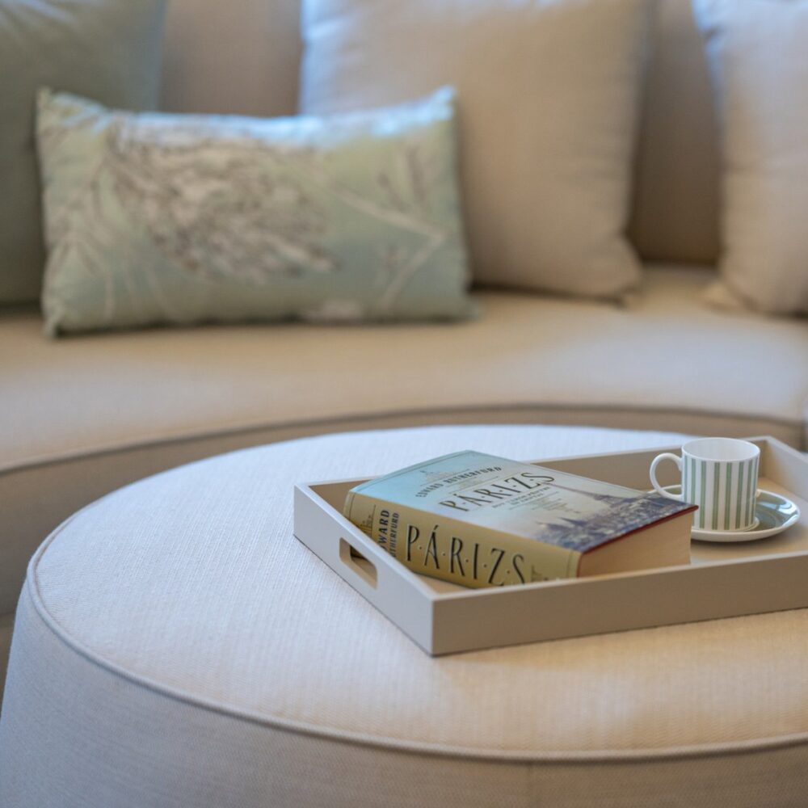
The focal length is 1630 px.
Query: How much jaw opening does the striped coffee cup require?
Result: Approximately 7.2 centimeters.
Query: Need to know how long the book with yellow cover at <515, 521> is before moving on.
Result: Approximately 22.6 centimeters.
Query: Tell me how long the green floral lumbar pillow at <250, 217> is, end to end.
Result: Approximately 45.6 centimeters.
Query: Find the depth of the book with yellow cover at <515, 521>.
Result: Approximately 105.1 centimeters.
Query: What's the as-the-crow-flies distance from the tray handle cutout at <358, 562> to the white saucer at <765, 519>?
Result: Approximately 29.5 centimeters.
